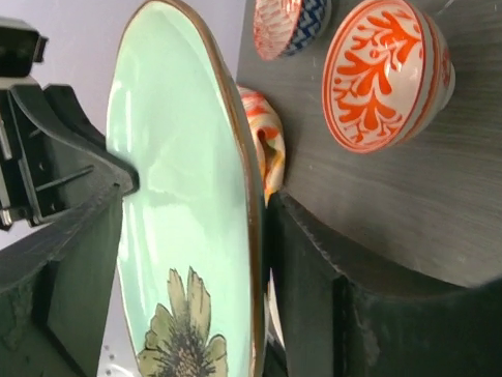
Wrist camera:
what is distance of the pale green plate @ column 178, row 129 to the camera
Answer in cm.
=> About 21.7 cm.
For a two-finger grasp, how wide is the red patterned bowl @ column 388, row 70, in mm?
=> Close to 112 mm.
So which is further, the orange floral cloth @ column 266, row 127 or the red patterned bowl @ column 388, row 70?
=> The orange floral cloth sits farther back.
